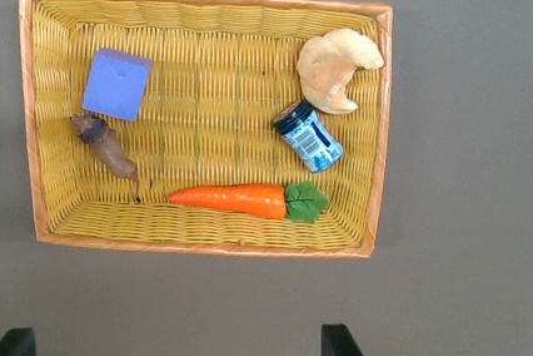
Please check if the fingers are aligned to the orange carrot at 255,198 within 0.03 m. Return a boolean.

false

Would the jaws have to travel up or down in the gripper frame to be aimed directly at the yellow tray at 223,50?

up

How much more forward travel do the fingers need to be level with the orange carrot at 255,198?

~0.417 m

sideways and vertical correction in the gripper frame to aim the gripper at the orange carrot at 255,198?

0.066 m to the right, 0.040 m down

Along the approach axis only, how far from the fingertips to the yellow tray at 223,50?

~0.427 m

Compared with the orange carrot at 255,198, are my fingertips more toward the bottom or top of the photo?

bottom

